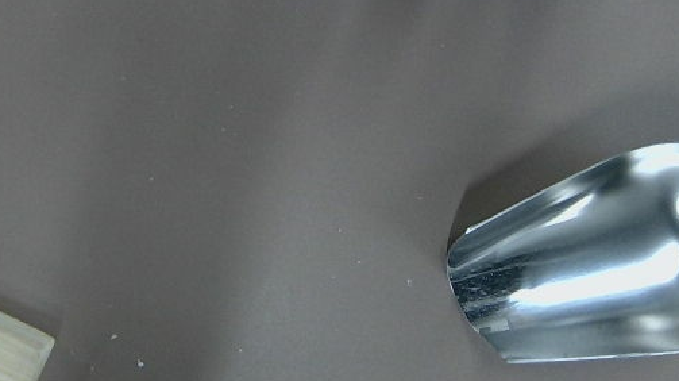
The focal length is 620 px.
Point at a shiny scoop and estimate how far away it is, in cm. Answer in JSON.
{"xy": [610, 265], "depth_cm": 29.9}
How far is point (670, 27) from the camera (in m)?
0.309
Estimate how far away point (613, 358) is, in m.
0.315
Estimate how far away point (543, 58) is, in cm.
31.0
